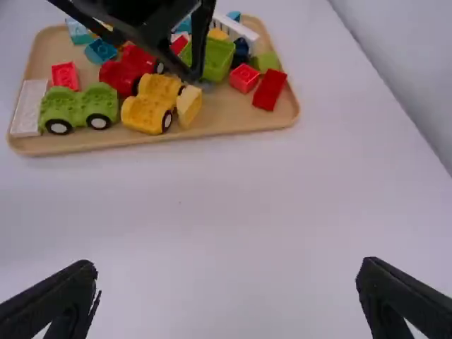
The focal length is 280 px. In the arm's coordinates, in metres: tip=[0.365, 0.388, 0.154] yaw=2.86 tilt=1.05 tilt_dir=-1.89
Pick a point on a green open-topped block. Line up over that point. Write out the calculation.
Green open-topped block: pixel (217, 58)
Spot straight below the gripper: (216, 326)
Gap right in the image ≈ -0.006 m
Gap up in the image ≈ 0.333 m
Image right, in the arm's axes = (cos(yaw), sin(yaw)) = (cos(2.86), sin(2.86)) = (-0.961, 0.278)
Image up, in the arm's axes = (-sin(yaw), cos(yaw)) = (-0.278, -0.961)
Move = gap right * image right + gap up * image up = -0.006 * (-0.961, 0.278) + 0.333 * (-0.278, -0.961) = (-0.087, -0.322) m
New position = tip + move = (0.365, 0.388) + (-0.087, -0.322) = (0.278, 0.066) m
Distance to move = sqrt((-0.087)^2 + (-0.322)^2) = 0.334 m
Already lined up (within 0.02 m)? 0.334 >= 0.02, so no
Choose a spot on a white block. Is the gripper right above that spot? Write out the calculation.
White block: pixel (30, 105)
Spot straight below the gripper: (216, 326)
Gap right in the image ≈ -0.251 m
Gap up in the image ≈ 0.252 m
Image right, in the arm's axes = (cos(yaw), sin(yaw)) = (cos(2.86), sin(2.86)) = (-0.961, 0.278)
Image up, in the arm's axes = (-sin(yaw), cos(yaw)) = (-0.278, -0.961)
Move = gap right * image right + gap up * image up = -0.251 * (-0.961, 0.278) + 0.252 * (-0.278, -0.961) = (0.171, -0.312) m
New position = tip + move = (0.365, 0.388) + (0.171, -0.312) = (0.536, 0.076) m
Distance to move = sqrt(0.171^2 + (-0.312)^2) = 0.356 m
Lined up (within 0.02 m)? 0.356 >= 0.02, so no
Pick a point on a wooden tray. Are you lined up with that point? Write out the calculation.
Wooden tray: pixel (233, 126)
Spot straight below the gripper: (216, 326)
Gap right in the image ≈ 0.018 m
Gap up in the image ≈ 0.239 m
Image right, in the arm's axes = (cos(yaw), sin(yaw)) = (cos(2.86), sin(2.86)) = (-0.961, 0.278)
Image up, in the arm's axes = (-sin(yaw), cos(yaw)) = (-0.278, -0.961)
Move = gap right * image right + gap up * image up = 0.018 * (-0.961, 0.278) + 0.239 * (-0.278, -0.961) = (-0.084, -0.225) m
New position = tip + move = (0.365, 0.388) + (-0.084, -0.225) = (0.281, 0.163) m
Distance to move = sqrt((-0.084)^2 + (-0.225)^2) = 0.240 m
Lined up (within 0.02 m)? 0.240 >= 0.02, so no
